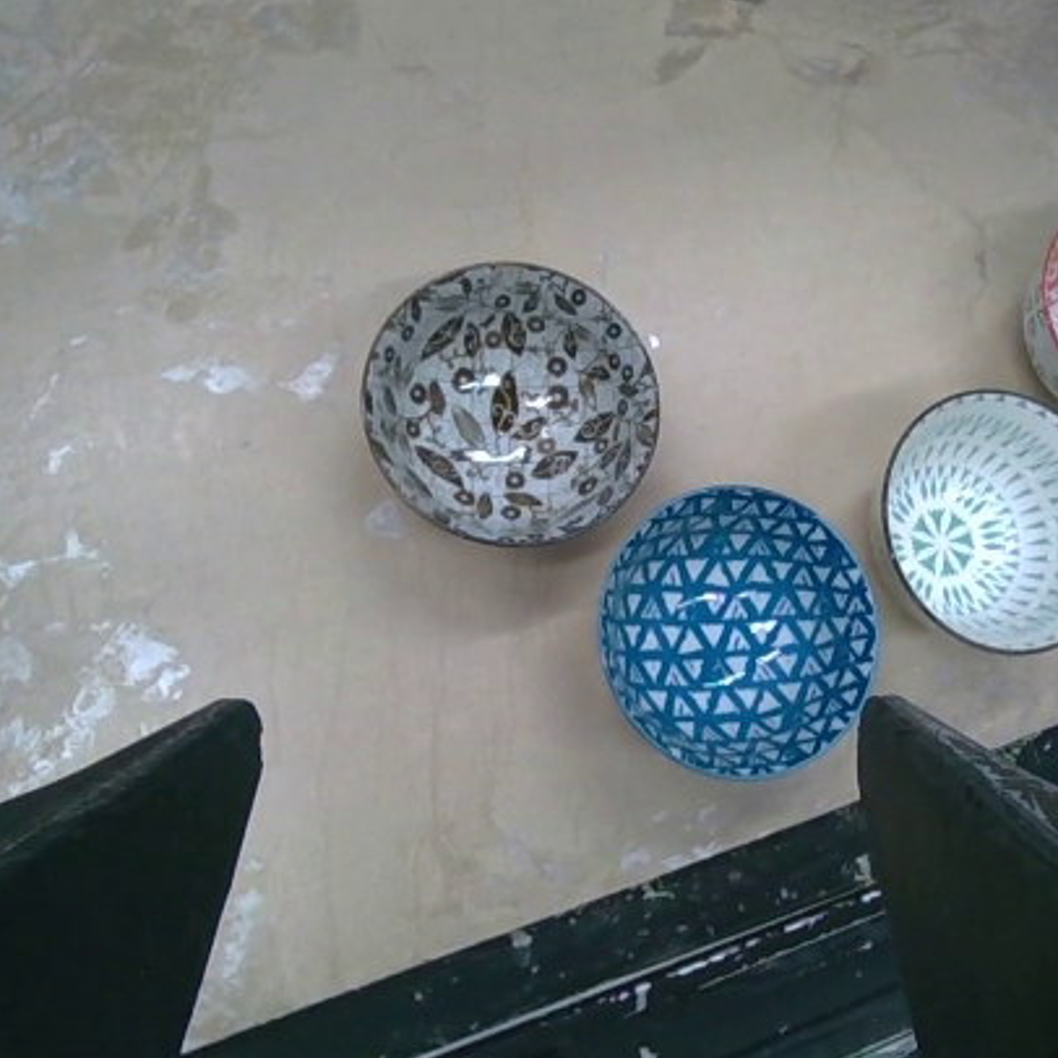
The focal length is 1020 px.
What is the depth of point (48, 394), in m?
0.416
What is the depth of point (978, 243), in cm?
53.3
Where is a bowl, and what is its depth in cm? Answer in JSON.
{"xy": [509, 384], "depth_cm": 44.8}
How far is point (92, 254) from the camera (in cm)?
43.2
